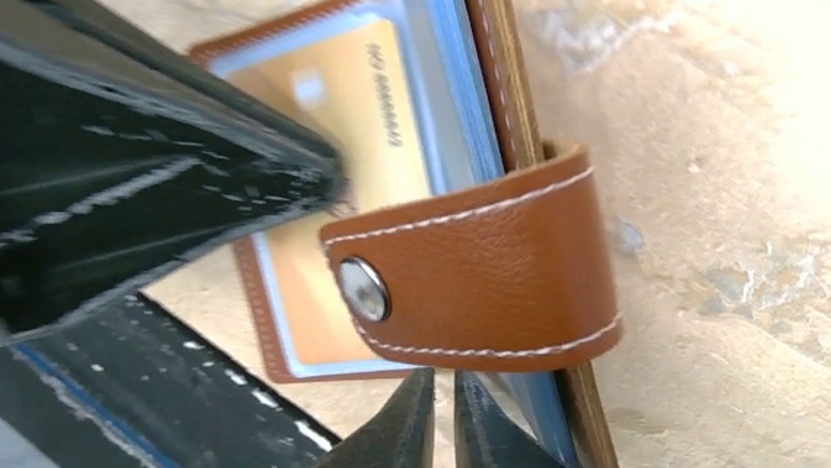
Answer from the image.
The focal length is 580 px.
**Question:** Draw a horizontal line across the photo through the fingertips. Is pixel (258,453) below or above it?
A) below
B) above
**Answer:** A

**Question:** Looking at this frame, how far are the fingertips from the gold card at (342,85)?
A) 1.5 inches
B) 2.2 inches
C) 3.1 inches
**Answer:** C

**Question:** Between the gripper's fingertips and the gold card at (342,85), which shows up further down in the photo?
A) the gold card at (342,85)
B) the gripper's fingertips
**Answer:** B

